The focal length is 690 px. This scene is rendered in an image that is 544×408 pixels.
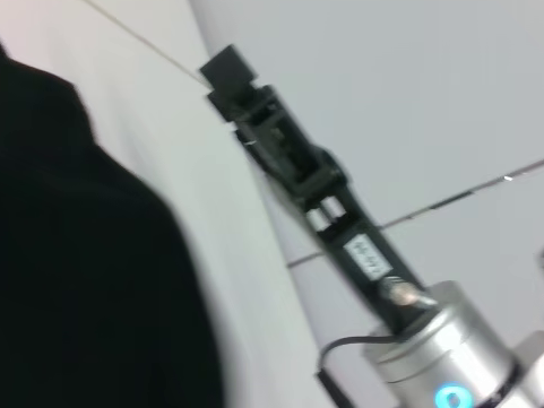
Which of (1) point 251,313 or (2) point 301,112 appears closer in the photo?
(1) point 251,313

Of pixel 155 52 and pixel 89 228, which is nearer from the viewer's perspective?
pixel 89 228

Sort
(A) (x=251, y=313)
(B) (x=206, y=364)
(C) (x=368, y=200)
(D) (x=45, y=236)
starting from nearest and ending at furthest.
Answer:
(D) (x=45, y=236), (B) (x=206, y=364), (A) (x=251, y=313), (C) (x=368, y=200)

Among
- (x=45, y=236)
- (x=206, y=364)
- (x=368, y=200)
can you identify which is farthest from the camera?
(x=368, y=200)

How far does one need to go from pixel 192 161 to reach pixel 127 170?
13.2 centimetres

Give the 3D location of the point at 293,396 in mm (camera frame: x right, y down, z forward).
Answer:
(17, 151, 541)

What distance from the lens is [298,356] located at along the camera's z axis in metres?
0.59

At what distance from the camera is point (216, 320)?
0.45 metres

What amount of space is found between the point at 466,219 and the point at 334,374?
0.19 metres

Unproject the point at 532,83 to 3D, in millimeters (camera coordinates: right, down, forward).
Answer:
(230, -107, 613)

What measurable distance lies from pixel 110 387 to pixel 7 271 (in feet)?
0.23

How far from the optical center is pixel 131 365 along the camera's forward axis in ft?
1.05

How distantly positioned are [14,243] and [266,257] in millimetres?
372

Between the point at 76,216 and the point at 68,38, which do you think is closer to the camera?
the point at 76,216

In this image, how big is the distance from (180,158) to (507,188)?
29.2 centimetres

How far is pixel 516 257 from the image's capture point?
60.8cm

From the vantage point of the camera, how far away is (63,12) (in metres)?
0.43

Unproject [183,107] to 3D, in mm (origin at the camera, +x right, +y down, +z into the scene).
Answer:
(-74, -81, 579)

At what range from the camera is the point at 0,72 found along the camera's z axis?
31.3 cm

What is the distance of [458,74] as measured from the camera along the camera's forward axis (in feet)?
2.07

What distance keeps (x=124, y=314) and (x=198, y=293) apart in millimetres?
112

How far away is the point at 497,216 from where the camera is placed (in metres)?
0.61

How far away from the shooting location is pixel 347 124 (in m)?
0.66
